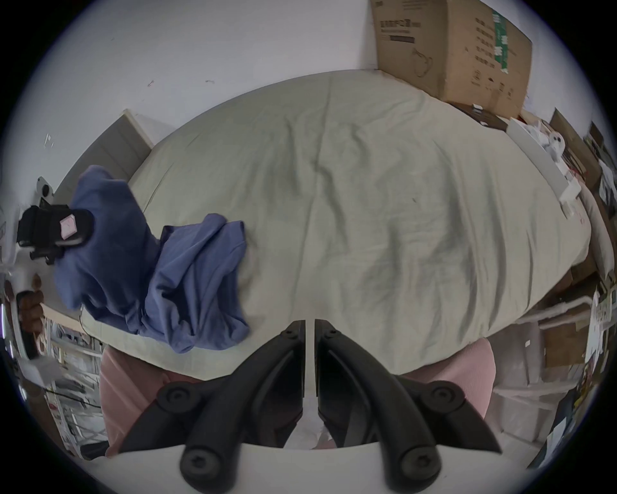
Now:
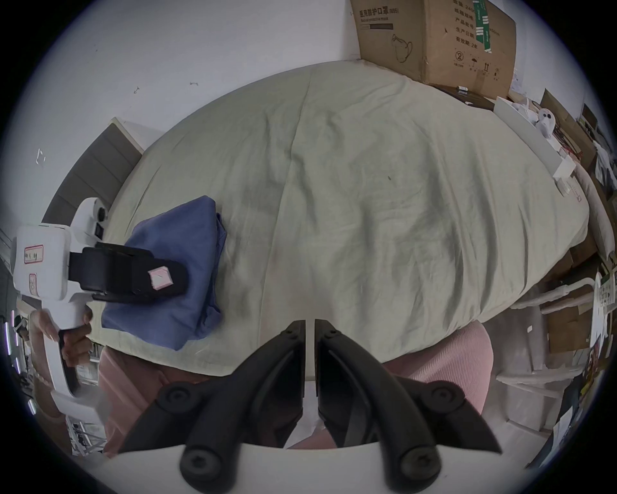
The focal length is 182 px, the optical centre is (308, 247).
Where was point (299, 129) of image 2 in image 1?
[323, 141]
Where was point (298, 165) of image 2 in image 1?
[326, 179]
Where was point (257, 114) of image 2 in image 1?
[277, 120]
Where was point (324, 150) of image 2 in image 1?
[351, 166]
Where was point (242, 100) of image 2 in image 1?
[260, 103]
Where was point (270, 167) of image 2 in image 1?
[296, 178]
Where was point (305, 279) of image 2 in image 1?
[335, 296]
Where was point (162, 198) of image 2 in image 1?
[176, 198]
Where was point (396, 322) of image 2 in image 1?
[417, 338]
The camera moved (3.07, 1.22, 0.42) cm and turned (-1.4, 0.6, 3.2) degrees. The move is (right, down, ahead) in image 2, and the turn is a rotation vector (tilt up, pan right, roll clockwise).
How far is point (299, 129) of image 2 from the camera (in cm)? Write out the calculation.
Same point in image 1: (323, 141)
Lens distortion: too large to triangulate
Depth by eye ≈ 29.0 cm
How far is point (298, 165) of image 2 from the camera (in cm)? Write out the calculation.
Same point in image 1: (326, 179)
Lens distortion: small
With the camera's turn undone = (326, 179) rotated by (1.4, -0.6, -3.2) degrees = (320, 173)
Disparity in x = 320 - 298 = 22 px
Pixels from centre = 320 - 308 = 12 px
Depth = (focal length × move right - pixels from centre × move ahead) / disparity = (182 × 3.07 - 12 × 0.42) / 22 = (558.74 - 5.04) / 22 = 553.7 / 22 = 25.2 cm
